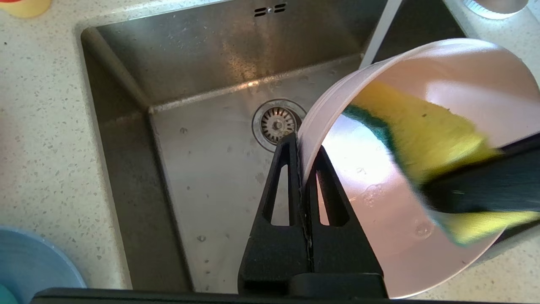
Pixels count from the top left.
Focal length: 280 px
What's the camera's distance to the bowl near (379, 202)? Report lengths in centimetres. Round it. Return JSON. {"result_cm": 18}
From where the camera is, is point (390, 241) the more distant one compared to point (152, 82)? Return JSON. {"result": false}
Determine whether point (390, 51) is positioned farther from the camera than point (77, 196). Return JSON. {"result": true}
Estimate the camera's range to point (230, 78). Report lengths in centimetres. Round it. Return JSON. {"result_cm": 51}
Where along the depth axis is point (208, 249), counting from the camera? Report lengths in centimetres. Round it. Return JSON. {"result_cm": 46}
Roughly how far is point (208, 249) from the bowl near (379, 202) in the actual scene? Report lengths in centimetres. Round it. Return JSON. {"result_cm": 35}
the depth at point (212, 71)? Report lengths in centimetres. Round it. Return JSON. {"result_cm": 48}
